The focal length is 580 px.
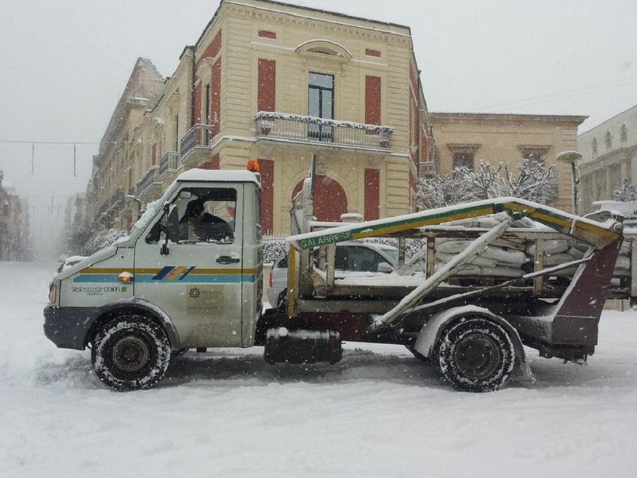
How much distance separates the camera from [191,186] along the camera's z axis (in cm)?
591

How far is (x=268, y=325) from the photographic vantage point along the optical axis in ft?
20.8

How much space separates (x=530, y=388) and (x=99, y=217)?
49585mm

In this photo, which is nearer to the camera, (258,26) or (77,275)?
(77,275)

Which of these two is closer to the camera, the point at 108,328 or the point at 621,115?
the point at 108,328

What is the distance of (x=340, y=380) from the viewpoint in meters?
6.28

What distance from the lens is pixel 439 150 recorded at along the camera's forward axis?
34.9 metres

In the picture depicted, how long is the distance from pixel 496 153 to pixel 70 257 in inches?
1232

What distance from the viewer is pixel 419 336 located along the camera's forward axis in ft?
20.2

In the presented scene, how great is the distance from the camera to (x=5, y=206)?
3095 inches

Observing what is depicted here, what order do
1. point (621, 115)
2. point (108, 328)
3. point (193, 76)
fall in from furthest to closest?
point (621, 115) → point (193, 76) → point (108, 328)

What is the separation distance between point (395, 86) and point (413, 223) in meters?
18.3

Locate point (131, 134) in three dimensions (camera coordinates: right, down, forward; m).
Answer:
(-13.03, -7.28, 39.88)

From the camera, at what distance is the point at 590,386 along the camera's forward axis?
20.1 ft

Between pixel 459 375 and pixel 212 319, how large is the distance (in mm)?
2530

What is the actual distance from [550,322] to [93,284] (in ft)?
15.1

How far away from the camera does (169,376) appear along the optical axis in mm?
6454

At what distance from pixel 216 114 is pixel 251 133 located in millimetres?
1701

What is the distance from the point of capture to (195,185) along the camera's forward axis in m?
5.93

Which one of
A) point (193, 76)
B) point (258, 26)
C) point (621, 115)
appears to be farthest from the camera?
point (621, 115)

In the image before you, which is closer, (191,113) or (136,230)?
(136,230)

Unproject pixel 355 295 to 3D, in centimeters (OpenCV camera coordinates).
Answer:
(40, 61, 621)

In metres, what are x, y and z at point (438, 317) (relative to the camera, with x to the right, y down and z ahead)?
(1.23, 0.81, 5.94)
